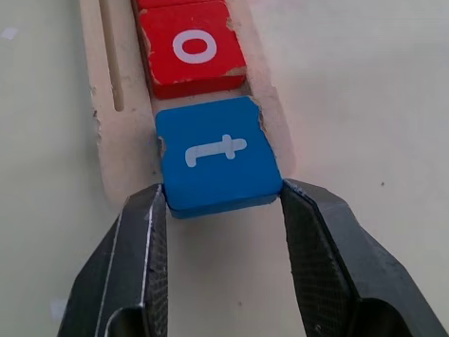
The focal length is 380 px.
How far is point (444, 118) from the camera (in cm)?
13.0
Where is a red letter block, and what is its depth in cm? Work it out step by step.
Location: (194, 55)
Edge pixels: (145, 55), (237, 42)
Size in pixels = √((237 − 145)² + (55 − 42)²) = 93 px
Physical size ≈ 3.1 cm
Depth = focal length × physical size / size in pixels = 380 × 3.1 / 93 = 12.7 cm
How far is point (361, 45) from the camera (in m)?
0.140
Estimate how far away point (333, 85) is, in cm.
13.3
